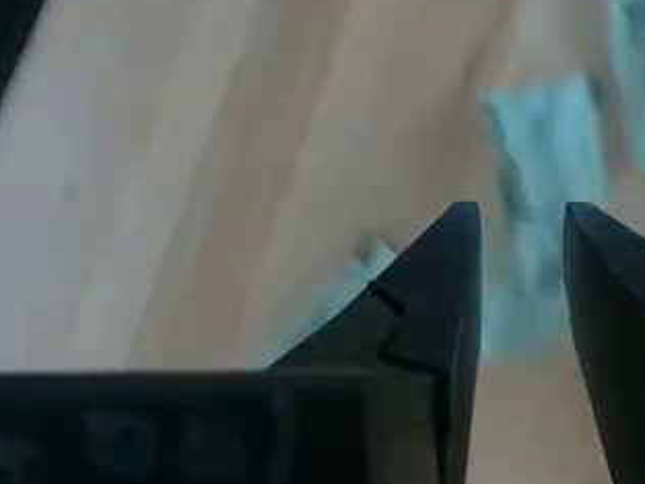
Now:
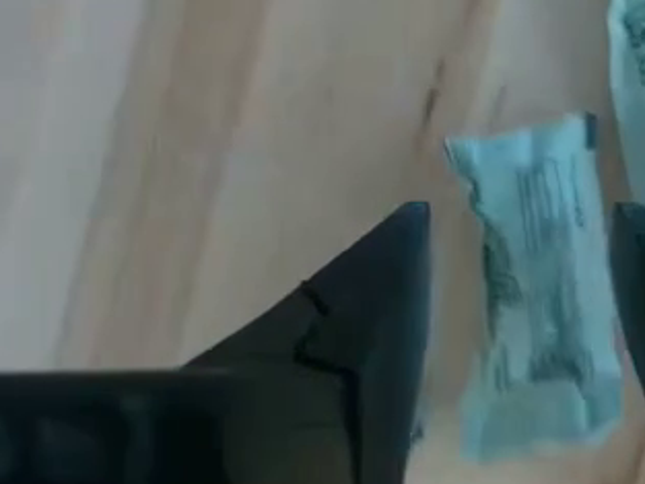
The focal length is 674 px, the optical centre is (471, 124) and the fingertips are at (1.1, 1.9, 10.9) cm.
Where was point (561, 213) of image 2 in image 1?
[567, 152]
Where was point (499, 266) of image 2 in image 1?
[516, 193]
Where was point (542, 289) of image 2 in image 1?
[550, 213]
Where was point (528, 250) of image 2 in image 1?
[538, 179]
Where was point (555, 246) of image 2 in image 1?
[560, 176]
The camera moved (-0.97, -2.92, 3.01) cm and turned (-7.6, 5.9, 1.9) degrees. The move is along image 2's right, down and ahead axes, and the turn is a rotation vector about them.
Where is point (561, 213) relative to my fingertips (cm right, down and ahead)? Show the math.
In image 1: (567, 152)
Lens distortion: small
With the camera's turn undone = (567, 152) rotated by (7.6, -5.9, -1.9) degrees = (496, 60)
Parallax in y = 60 - 213 = -153 px
Pixels from centre = 60 - 124 = -64 px
Depth = (focal length * move down - pixels from centre * move ahead) / parallax = (674 * (-2.92) - (-64) * 3.01) / (-153) = (-1968.08 - (-192.64)) / (-153) = -1775.44 / (-153) = 11.6 cm
Right of the camera = (x - centre x) * depth / focal length = (561 - 471) * 11.6 / 674 = 1.5 cm
Down from the camera = (y - centre y) * depth / focal length = (213 - 124) * 11.6 / 674 = 1.5 cm
From the fingertips = (right, down, depth) - fingertips = (1.5, 1.5, 11.6) - (1.1, 1.9, 10.9) = (0.4, -0.4, 0.7) cm
Would closing now pinch that exact spot? maybe
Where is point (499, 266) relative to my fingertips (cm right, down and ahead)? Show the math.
In image 1: (516, 193)
Lens distortion: small
With the camera's turn undone = (516, 193) rotated by (7.6, -5.9, -1.9) degrees = (447, 103)
Parallax in y = 103 - 266 = -163 px
Pixels from centre = 103 - 124 = -21 px
Depth = (focal length * move down - pixels from centre * move ahead) / parallax = (674 * (-2.92) - (-21) * 3.01) / (-163) = (-1968.08 - (-63.21)) / (-163) = -1904.87 / (-163) = 11.7 cm
Right of the camera = (x - centre x) * depth / focal length = (499 - 471) * 11.7 / 674 = 0.5 cm
Down from the camera = (y - centre y) * depth / focal length = (266 - 124) * 11.7 / 674 = 2.5 cm
From the fingertips = (right, down, depth) - fingertips = (0.5, 2.5, 11.7) - (1.1, 1.9, 10.9) = (-0.6, 0.6, 0.8) cm
Would closing now pinch that exact spot? maybe
